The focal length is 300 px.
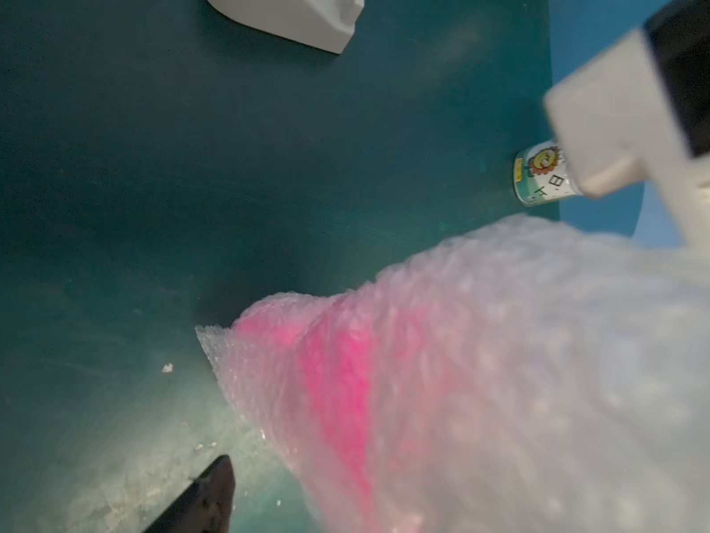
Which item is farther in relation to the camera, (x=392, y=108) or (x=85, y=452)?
(x=392, y=108)

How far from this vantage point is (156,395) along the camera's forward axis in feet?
0.649

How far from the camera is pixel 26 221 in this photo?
0.163 meters

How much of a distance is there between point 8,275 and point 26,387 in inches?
2.29

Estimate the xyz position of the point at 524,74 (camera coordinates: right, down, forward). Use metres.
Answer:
(0.261, -0.275, 0.460)

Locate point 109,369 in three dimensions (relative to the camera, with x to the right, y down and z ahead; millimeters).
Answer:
(-152, 60, 184)

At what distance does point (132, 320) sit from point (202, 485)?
154 mm

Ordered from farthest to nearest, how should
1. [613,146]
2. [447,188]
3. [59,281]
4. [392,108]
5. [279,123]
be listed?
[447,188], [392,108], [279,123], [59,281], [613,146]

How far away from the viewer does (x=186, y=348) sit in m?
0.207

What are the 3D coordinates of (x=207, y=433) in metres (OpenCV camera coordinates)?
(-0.108, 0.115, 0.216)

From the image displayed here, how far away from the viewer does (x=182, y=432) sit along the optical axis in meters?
0.207

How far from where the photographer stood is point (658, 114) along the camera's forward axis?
5.9cm

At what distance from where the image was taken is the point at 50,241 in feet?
0.553

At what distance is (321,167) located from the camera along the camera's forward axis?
26.5 centimetres

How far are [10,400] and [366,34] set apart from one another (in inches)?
14.37

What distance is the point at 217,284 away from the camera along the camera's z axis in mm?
218

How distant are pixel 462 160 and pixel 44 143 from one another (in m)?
0.380

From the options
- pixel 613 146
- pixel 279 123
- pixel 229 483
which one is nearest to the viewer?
pixel 613 146

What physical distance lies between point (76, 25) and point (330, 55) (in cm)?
17.5

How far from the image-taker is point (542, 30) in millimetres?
489

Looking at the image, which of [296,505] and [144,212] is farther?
[296,505]

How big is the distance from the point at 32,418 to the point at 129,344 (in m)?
0.055

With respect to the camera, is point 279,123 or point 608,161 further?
point 279,123
